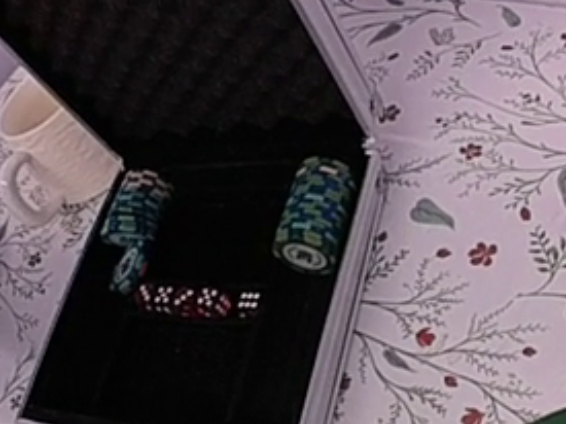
**Question:** What depth does the camera see pixel 519,116 at, in millimeters?
**Answer:** ~444 millimetres.

**Question:** What's the range from the camera to pixel 81,81, in millimeters?
**Answer:** ~454 millimetres.

**Question:** If you measured from the camera, would pixel 420,213 or pixel 476,363 be closer?
**Answer:** Pixel 476,363.

**Question:** Nearer to camera: pixel 31,283, or pixel 346,204?
**Answer:** Pixel 346,204.

